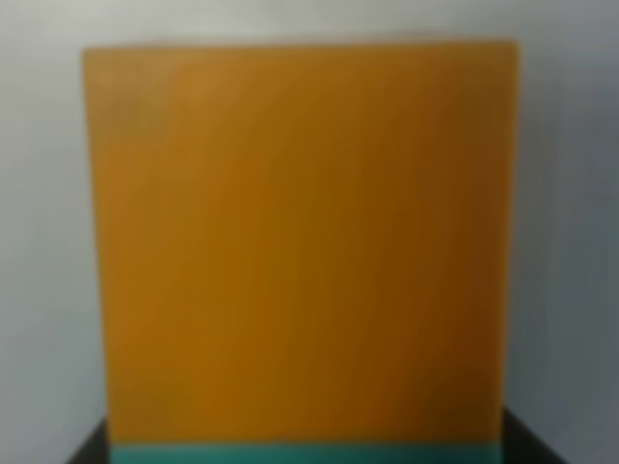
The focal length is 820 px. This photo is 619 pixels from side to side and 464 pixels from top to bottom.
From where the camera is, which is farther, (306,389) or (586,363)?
(586,363)

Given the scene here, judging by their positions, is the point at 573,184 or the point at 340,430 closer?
the point at 340,430

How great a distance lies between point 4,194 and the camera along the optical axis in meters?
0.111

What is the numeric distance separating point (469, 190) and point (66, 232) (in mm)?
57

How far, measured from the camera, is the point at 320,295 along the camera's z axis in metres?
0.088

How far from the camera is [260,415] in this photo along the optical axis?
0.092m

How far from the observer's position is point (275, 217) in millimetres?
86

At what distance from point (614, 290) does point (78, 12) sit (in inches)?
3.29

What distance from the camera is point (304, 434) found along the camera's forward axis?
0.303 feet

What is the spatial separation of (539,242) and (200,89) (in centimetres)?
6.0

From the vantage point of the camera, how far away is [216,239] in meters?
0.087

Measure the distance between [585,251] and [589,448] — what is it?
2.7 centimetres

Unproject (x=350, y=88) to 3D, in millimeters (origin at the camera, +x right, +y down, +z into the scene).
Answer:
(4, -14, 83)

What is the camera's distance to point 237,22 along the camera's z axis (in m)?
0.110

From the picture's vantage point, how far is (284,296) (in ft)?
0.290

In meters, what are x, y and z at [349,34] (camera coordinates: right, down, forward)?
(0.005, -0.026, 0.111)

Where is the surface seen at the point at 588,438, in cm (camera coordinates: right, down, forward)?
(3.6, 2.7, 11.2)

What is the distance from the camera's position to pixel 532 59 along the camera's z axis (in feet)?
0.370

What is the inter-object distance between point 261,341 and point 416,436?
0.067 ft
